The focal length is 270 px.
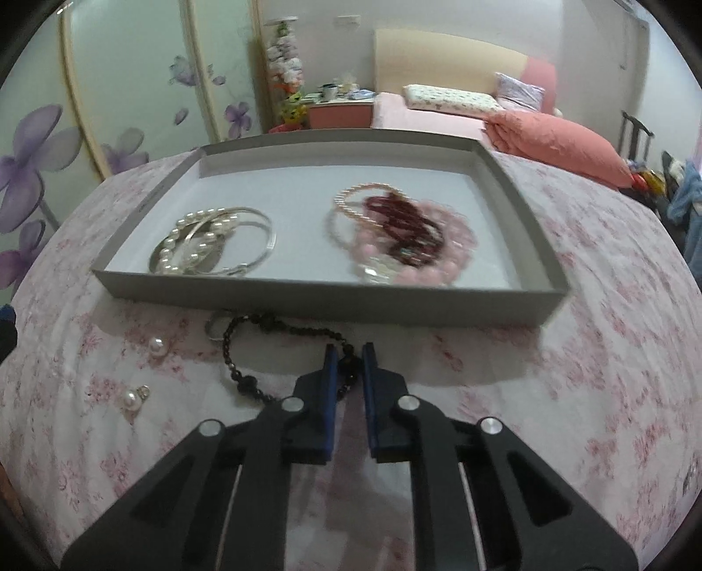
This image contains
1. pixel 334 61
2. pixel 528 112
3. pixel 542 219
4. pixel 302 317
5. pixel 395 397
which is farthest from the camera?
pixel 334 61

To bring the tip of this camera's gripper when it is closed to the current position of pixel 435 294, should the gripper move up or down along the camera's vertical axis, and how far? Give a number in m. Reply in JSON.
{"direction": "up", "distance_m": 0.033}

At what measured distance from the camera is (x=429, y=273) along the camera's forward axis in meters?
0.149

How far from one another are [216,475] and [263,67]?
7.997ft

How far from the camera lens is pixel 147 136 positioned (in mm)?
793

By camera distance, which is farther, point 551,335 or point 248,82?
point 248,82

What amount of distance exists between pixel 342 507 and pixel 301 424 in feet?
0.176

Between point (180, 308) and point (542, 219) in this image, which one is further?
point (542, 219)

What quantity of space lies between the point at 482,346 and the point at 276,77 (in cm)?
220.9

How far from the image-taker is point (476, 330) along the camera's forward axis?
0.446 feet

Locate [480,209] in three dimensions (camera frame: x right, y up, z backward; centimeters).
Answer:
(11.2, 6.6, -20.6)

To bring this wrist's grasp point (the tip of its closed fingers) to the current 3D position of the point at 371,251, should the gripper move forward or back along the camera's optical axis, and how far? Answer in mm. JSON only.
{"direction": "forward", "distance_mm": 34}

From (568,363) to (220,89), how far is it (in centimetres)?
186.9

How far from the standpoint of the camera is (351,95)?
1.575m

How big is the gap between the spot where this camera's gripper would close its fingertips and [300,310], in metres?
0.037

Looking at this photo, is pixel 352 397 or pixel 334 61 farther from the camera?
pixel 334 61

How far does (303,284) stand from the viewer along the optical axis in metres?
0.118

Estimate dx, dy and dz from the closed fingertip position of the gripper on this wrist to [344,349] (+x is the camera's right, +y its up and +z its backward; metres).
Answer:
(-0.004, 0.006, 0.000)

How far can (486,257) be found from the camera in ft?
0.559

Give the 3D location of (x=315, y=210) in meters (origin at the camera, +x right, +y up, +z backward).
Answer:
(-0.028, 0.061, -0.210)

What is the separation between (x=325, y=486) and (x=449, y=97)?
192.2 cm

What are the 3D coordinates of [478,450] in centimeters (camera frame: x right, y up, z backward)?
(3.8, -4.8, -6.2)

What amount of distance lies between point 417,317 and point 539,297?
0.213 ft

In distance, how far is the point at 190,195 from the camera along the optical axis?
0.251m

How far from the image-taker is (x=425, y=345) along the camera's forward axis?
0.134 meters

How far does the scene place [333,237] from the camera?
0.616ft

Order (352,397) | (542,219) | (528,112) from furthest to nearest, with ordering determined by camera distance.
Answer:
1. (528,112)
2. (542,219)
3. (352,397)
